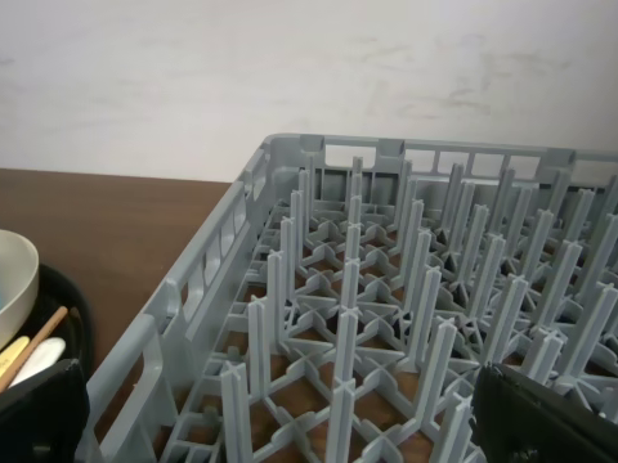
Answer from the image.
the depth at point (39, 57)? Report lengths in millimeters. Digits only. 573
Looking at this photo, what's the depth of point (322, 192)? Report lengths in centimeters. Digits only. 53.3
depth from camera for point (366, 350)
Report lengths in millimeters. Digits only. 315
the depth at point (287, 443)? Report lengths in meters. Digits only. 0.257
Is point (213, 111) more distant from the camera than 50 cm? Yep.
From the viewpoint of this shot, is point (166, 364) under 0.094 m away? Nope.
